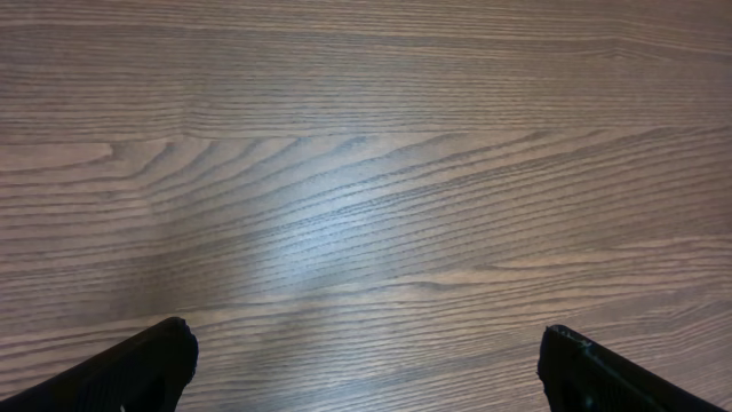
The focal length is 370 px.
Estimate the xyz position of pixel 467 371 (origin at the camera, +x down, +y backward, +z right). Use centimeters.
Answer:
(13.7, -30.9, 8.3)

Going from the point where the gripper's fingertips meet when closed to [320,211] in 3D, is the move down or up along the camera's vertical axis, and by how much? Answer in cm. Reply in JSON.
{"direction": "up", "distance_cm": 3.0}

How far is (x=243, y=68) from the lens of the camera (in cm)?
29.4

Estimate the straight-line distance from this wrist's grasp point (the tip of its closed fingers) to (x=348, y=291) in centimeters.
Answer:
20.0

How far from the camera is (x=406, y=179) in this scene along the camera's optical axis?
31.8cm

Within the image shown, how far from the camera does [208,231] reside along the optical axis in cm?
27.1

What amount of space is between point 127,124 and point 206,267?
0.118m

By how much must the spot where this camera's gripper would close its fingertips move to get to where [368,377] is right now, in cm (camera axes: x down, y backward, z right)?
(9.8, -19.2, 0.2)

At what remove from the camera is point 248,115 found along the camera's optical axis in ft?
0.952

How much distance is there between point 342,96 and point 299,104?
0.038m

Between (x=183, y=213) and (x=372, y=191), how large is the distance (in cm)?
14.4

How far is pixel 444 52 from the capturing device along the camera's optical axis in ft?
1.132

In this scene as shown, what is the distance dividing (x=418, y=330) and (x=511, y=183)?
15.9 cm

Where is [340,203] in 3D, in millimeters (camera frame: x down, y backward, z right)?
(-3, -300, -22)

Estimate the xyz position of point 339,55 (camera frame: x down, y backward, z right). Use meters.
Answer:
(-0.129, -0.317, -0.024)

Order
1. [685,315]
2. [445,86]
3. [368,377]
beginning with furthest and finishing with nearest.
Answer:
[685,315] > [445,86] > [368,377]

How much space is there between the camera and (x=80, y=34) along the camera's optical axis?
0.266 meters

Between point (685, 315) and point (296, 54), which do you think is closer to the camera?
point (296, 54)

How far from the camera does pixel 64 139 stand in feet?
0.835

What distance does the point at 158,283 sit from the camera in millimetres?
258

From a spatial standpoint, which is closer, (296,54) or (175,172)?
(175,172)

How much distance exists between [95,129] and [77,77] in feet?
0.133

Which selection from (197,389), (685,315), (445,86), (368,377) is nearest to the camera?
(197,389)

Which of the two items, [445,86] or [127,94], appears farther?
[445,86]

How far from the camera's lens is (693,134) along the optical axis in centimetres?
41.8

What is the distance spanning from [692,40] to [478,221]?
0.372 m

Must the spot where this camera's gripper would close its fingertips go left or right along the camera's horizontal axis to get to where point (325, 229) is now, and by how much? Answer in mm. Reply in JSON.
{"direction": "left", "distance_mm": 32}
